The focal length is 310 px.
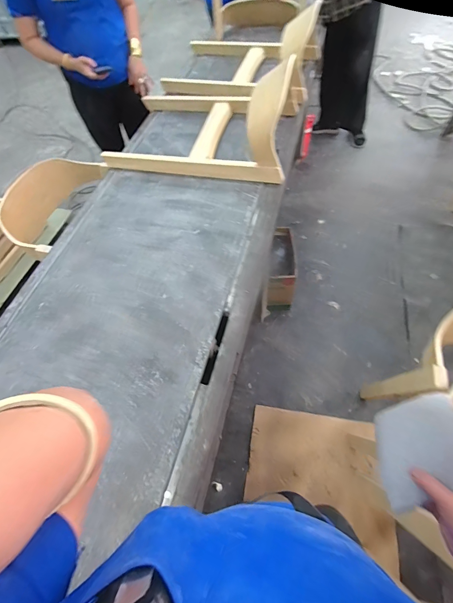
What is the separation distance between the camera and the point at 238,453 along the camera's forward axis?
133.6cm

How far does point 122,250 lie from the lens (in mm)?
1034

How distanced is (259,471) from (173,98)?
1719mm

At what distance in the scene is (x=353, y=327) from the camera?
157.9cm

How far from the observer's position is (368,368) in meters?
1.461

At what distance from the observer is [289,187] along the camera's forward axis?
2.116m

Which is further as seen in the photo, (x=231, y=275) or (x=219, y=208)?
(x=219, y=208)

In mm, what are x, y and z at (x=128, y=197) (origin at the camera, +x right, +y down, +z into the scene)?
(-362, -386, 1162)

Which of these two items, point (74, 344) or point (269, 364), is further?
point (269, 364)

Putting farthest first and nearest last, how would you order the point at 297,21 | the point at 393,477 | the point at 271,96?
the point at 297,21, the point at 271,96, the point at 393,477

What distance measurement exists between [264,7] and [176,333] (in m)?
2.088

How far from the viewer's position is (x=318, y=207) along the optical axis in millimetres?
2051

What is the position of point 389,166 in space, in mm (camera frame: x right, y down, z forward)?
(1187, -981, 2235)

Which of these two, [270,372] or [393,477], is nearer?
[393,477]

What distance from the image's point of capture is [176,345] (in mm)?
831

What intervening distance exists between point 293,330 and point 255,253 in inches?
28.17

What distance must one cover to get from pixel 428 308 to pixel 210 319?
1.326 meters

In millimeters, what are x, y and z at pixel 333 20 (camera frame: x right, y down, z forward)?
(638, -1668, 1850)

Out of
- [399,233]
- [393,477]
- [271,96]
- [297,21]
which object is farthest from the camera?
[399,233]

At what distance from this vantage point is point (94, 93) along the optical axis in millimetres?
1573

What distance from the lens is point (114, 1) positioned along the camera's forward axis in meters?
1.339

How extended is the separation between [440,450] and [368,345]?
4.055 feet

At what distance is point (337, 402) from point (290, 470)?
390mm
